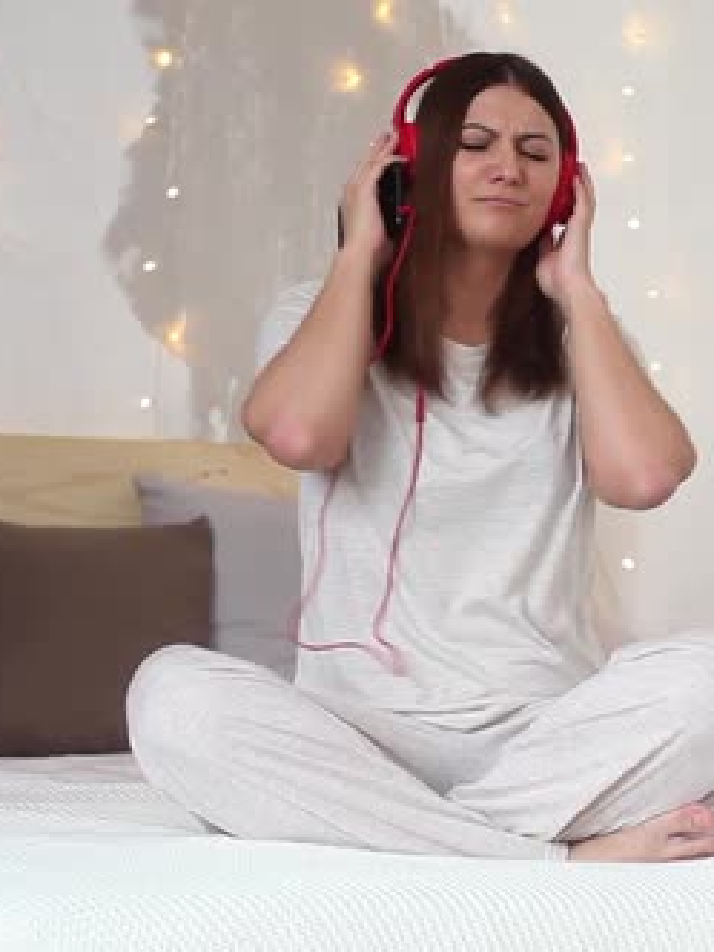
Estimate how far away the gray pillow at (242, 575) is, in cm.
324.8
